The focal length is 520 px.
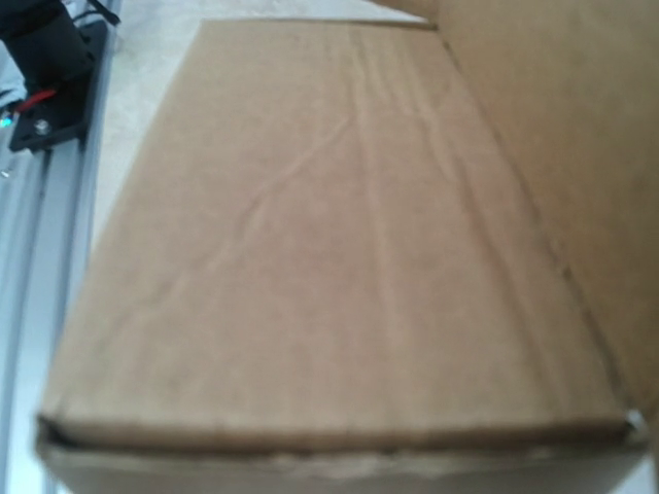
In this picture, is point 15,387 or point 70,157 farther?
point 70,157

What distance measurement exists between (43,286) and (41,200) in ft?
0.271

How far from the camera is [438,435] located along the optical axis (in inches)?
2.12

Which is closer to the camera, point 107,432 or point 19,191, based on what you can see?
point 107,432

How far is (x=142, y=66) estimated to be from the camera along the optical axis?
17.15 inches

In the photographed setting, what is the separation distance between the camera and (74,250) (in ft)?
1.000

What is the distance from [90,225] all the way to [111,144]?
0.081m

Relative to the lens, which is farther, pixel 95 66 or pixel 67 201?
pixel 95 66

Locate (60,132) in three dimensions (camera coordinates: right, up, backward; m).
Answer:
(-0.204, 0.089, -0.376)

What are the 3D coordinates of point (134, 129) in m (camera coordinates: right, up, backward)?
(-0.142, 0.089, -0.376)

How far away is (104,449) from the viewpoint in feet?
0.180

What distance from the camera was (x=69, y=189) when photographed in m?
0.343

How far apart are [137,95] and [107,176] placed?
9.6 cm

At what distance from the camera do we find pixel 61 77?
0.414 metres

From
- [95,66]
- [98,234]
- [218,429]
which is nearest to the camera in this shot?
[218,429]

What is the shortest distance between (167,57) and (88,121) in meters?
0.099

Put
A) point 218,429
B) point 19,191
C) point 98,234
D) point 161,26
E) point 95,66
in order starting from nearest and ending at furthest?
point 218,429 → point 98,234 → point 19,191 → point 95,66 → point 161,26

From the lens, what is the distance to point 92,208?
326 mm

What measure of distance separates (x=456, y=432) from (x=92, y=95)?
1.430 ft

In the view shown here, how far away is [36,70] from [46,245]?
186 mm

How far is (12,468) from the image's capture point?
0.723ft

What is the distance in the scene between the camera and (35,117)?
1.292ft

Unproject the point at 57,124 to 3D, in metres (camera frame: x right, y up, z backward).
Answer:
(-0.211, 0.097, -0.382)
